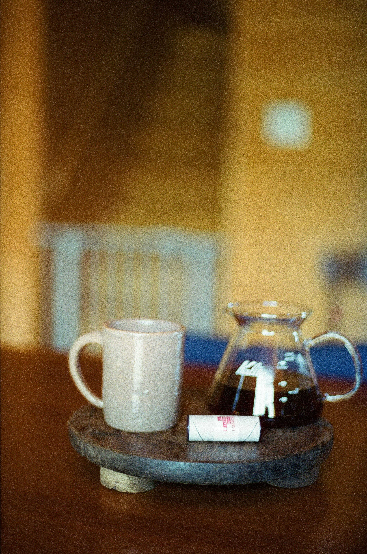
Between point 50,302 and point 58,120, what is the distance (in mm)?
1543

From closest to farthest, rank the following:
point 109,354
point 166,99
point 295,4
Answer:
point 109,354, point 295,4, point 166,99

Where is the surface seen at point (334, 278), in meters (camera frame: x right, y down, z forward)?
(0.96, 0.01, 3.24)

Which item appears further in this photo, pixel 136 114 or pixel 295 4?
pixel 136 114

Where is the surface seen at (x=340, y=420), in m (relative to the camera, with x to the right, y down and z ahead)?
(0.26, 0.24, 0.86)

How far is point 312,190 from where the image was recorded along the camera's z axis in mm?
3209

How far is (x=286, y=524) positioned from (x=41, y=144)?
11.4ft

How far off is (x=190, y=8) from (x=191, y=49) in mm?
394

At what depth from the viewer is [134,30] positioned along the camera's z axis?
424 centimetres

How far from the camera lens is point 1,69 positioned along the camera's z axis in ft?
11.8

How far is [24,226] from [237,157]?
1557 millimetres

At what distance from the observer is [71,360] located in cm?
69

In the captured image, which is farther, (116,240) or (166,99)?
(166,99)

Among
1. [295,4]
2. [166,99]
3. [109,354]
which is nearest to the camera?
[109,354]

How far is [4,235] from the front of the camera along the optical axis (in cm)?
359

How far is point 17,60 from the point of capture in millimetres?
3545

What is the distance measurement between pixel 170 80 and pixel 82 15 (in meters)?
0.94

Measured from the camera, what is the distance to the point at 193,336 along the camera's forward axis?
1.38 meters

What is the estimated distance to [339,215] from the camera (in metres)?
3.21

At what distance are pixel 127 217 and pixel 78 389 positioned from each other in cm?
318

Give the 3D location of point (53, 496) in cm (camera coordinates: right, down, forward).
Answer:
(-15, 25, 57)

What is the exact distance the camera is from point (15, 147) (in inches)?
141

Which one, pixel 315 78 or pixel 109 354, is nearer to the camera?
pixel 109 354
